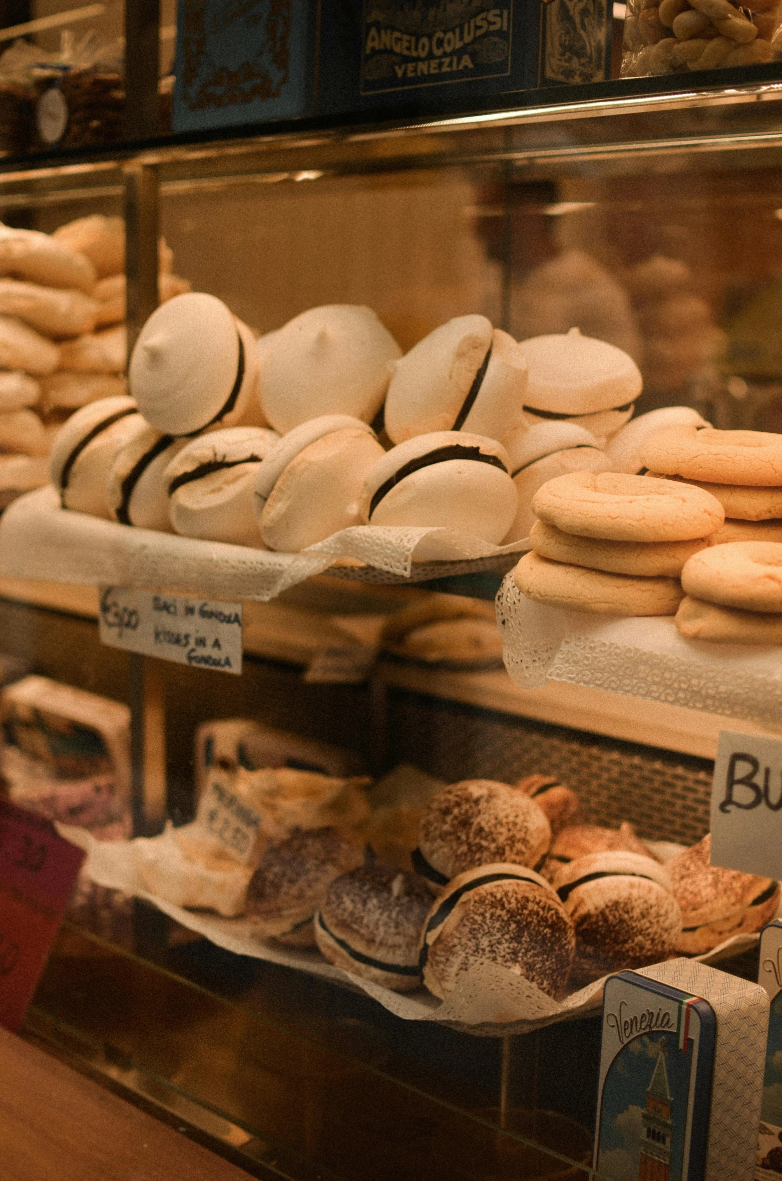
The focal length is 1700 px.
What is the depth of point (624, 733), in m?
1.028
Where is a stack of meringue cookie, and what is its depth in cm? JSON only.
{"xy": [340, 426], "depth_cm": 88.7}
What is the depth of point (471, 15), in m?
0.847
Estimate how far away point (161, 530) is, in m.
0.980
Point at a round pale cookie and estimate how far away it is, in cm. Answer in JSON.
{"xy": [628, 507], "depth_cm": 73.7}
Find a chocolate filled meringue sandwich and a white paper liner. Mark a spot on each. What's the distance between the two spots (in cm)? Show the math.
Chocolate filled meringue sandwich: at (443, 486), depth ≈ 83.1 cm
White paper liner: at (462, 1008), depth ≈ 83.4 cm
Difference in the image plane ≈ 25.6 cm
Depth difference = 83.4 - 83.1 = 0.3 cm
Distance = √(difference in the image plane² + depth difference²) = √(25.6² + 0.3²) = 25.6 cm
